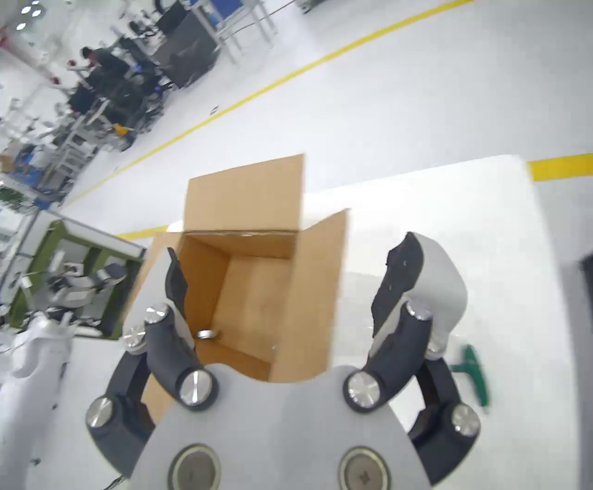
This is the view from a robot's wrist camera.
<question>pixel column 173, row 114 vs pixel column 383, row 150, which is further away</question>
<answer>Pixel column 173, row 114.</answer>
<question>pixel column 140, row 205 vs pixel column 222, row 69, which is further away</question>
<answer>Pixel column 222, row 69.</answer>
<question>pixel column 471, row 314 vs pixel column 135, row 344, which is further away</question>
<answer>Pixel column 471, row 314.</answer>
<question>How much is the distance from pixel column 173, row 114 to pixel column 383, row 150?</question>
<answer>About 3.38 metres.</answer>
<question>Can you tell how far pixel column 58, row 286 is from the camera?</question>
<answer>About 0.41 metres.</answer>
